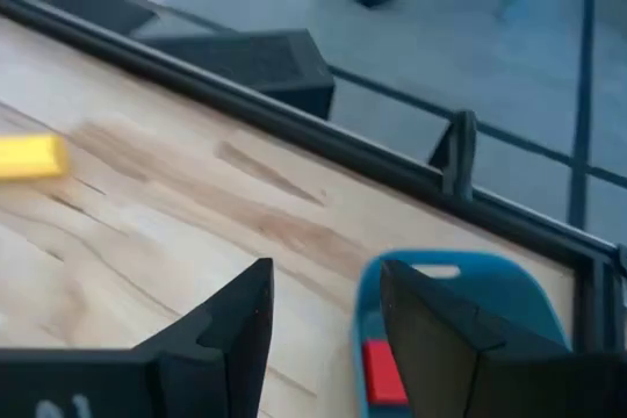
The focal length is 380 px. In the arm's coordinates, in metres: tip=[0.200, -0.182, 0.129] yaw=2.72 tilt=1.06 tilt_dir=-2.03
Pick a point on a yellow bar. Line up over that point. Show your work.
Yellow bar: pixel (22, 156)
Where the gripper would land: (293, 402)
Gap right in the picture ≈ -0.198 m
Gap up in the picture ≈ 0.148 m
Picture right, in the arm's axes = (cos(yaw), sin(yaw)) = (cos(2.72), sin(2.72)) = (-0.912, 0.409)
Picture up, in the arm's axes = (-sin(yaw), cos(yaw)) = (-0.409, -0.912)
Move = gap right × picture right + gap up × picture up = -0.198 × (-0.912, 0.409) + 0.148 × (-0.409, -0.912) = (0.120, -0.216) m
Goal = tip + move = (0.200, -0.182) + (0.120, -0.216) = (0.320, -0.398) m
Length of the move = √(0.120² + (-0.216)²) = 0.247 m
Lined up to begin with (within 0.02 m)? 0.247 ≥ 0.02, so no
